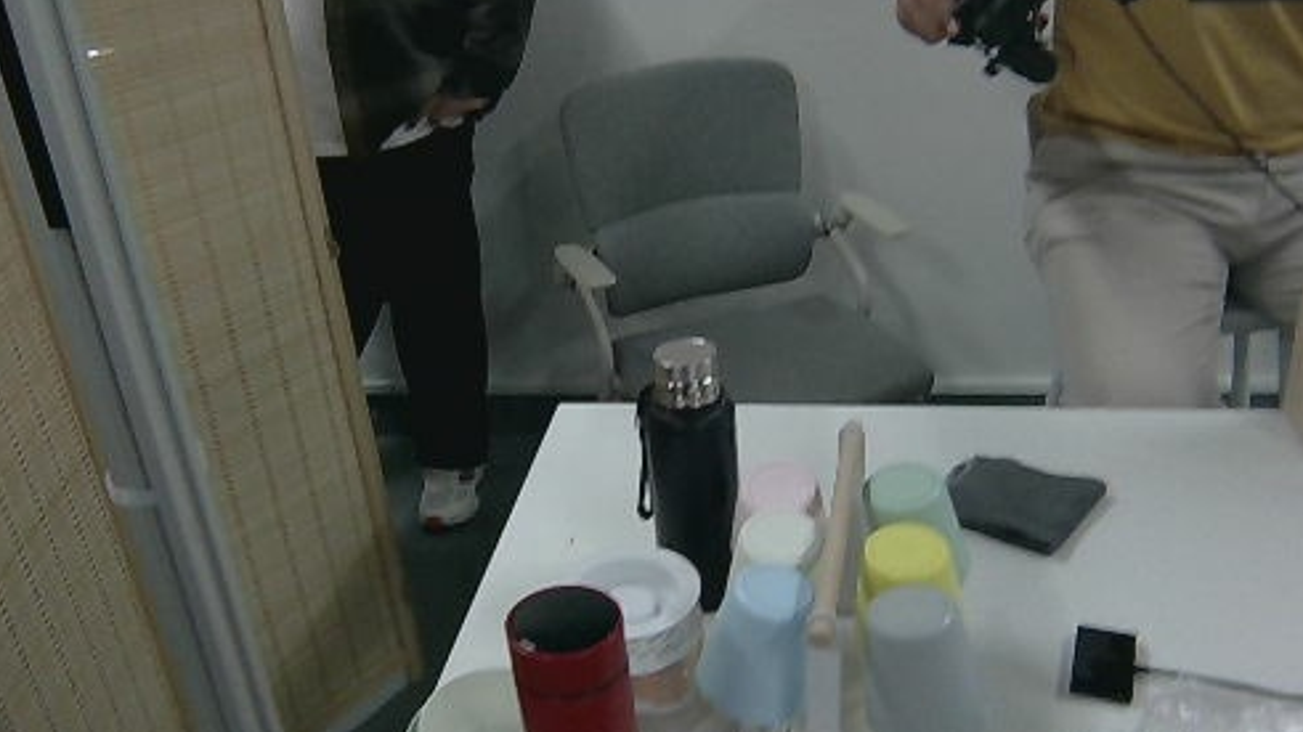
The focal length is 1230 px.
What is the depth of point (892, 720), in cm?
73.7
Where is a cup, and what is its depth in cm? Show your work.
Location: (749, 674)
Edges: (746, 725), (759, 566)
Size in pixels = √((759 - 746)² + (725 - 566)²) = 160 px
Real size ≈ 10.1 cm
Distance from the camera = focal length · real size / size in pixels = 1230 · 10.1 / 160 = 77.6 cm
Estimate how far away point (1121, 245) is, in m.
1.430
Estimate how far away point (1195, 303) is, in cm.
137.9
